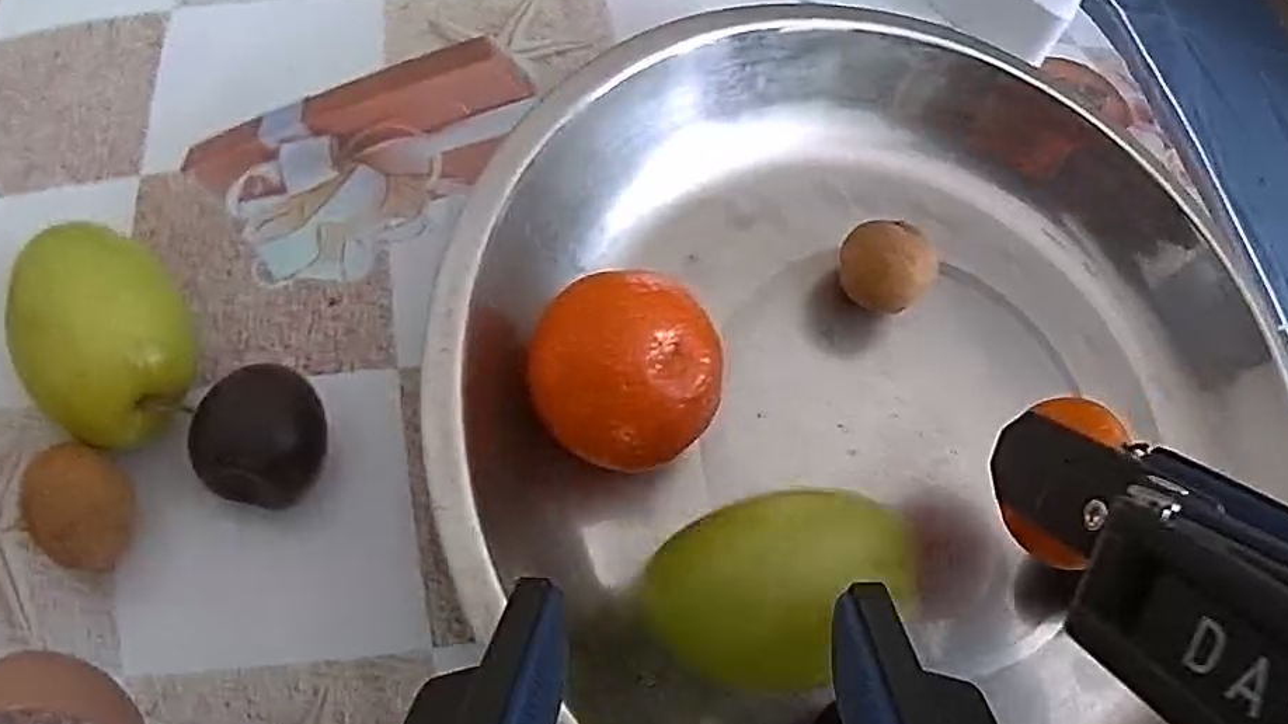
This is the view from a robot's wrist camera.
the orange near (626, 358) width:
3.8 cm
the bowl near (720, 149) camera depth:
22.0 cm
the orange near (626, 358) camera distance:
16.0 cm
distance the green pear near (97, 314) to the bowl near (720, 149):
15.5 cm
